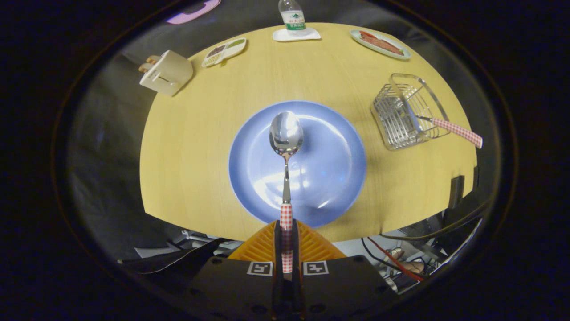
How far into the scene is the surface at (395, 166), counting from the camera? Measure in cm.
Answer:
19.7 centimeters
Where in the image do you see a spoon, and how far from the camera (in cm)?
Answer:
(286, 142), 17.6 centimeters
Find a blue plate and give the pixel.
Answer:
(339, 178)
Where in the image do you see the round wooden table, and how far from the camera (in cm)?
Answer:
(200, 147), 27.4 centimeters
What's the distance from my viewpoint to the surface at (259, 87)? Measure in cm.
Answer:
26.1 centimeters
